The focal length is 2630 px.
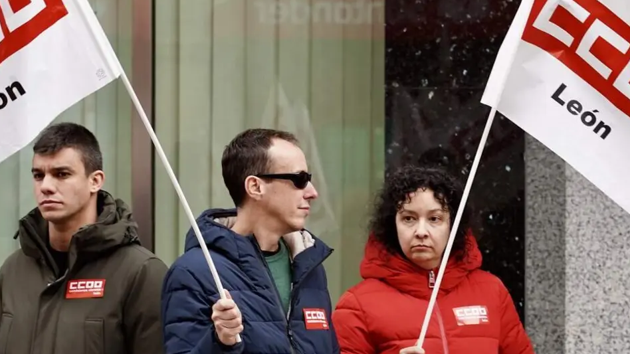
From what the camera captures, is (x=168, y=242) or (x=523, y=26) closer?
(x=523, y=26)

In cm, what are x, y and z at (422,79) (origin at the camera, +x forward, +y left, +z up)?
(1333, -54, 50)

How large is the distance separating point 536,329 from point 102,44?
490 centimetres

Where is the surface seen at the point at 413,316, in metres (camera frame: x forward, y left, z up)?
(9.53, -0.36, -0.51)

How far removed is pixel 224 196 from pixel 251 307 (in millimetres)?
5364

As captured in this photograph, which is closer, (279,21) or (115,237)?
(115,237)

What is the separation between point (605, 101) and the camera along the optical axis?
9.10 m

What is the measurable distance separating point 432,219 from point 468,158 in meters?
3.37

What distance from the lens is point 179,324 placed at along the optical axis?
822 cm

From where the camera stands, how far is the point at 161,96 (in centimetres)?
1369

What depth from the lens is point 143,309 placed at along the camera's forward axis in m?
9.25

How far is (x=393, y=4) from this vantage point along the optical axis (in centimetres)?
1347

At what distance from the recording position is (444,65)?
1328cm

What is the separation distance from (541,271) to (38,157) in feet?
12.9

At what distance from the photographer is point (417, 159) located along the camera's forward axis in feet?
43.4

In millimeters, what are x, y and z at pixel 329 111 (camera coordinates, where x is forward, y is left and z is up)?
(13638, -74, 338)

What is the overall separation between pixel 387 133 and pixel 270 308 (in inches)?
200

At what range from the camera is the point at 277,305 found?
8.43 meters

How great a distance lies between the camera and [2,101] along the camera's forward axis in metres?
8.31

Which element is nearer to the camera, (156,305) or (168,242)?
(156,305)

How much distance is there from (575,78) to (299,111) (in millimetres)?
4667
